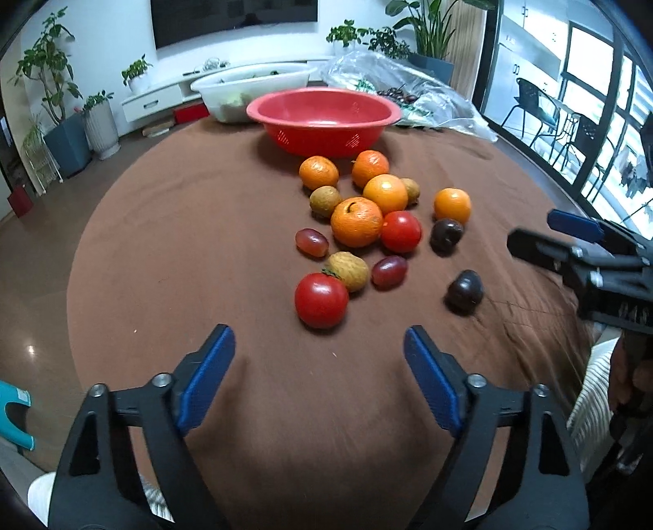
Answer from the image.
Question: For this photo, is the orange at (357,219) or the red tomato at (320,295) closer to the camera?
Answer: The red tomato

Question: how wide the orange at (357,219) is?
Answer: Roughly 39 mm

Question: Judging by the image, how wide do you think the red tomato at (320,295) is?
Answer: Roughly 31 mm

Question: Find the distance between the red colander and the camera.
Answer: Roughly 345 mm

